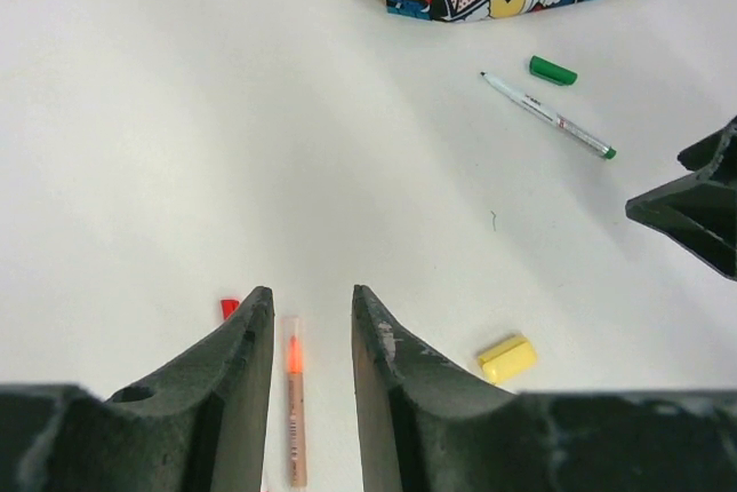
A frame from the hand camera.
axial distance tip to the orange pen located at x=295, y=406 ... 46 millimeters.
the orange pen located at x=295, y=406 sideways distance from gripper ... Left by 14 millimeters.
